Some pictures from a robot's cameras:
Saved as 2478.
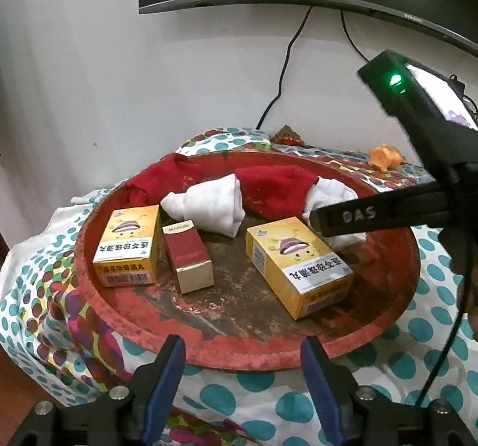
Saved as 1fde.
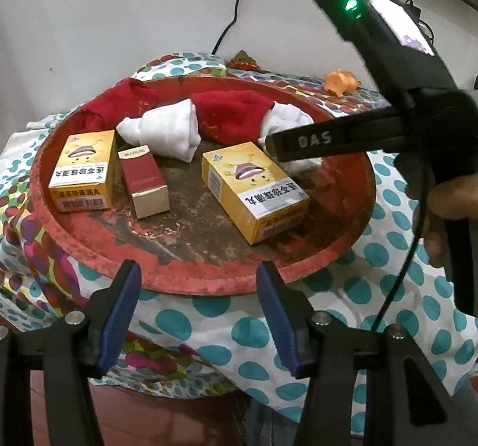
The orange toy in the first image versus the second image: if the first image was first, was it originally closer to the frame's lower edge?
yes

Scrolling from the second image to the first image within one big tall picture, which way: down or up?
up

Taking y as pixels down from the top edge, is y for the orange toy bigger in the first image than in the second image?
yes

